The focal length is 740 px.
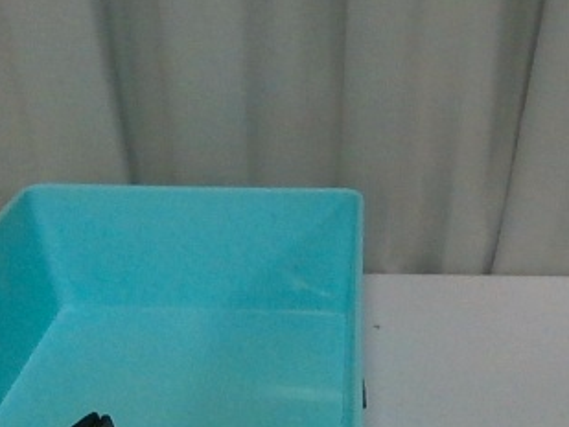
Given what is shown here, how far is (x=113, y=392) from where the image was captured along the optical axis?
48.5 cm

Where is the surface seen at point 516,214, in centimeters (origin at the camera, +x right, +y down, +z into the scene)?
(18.3, 0.1, 57.0)

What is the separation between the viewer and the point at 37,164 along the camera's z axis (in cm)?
57.8

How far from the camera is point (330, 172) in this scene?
575 mm

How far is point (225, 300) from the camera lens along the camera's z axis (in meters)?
0.567

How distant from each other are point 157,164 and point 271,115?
100mm

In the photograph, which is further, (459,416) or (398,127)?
(398,127)

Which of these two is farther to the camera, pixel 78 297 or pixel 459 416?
pixel 78 297

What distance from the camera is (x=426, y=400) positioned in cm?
47.5

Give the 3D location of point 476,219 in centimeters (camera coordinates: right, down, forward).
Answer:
(15.3, 0.5, 58.1)

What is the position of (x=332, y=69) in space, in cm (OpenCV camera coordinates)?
(3.5, -10.3, 53.5)

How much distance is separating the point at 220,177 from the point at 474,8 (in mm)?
224

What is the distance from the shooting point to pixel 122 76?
1.807 ft

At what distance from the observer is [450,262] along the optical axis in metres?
0.606

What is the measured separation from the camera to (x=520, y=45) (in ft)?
1.688

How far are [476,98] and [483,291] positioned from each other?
0.535 ft

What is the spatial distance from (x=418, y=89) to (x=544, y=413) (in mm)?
241

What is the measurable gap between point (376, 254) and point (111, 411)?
0.251 metres

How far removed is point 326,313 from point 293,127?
5.64 inches

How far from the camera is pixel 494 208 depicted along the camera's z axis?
57.9 cm

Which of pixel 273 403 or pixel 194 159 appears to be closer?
pixel 273 403
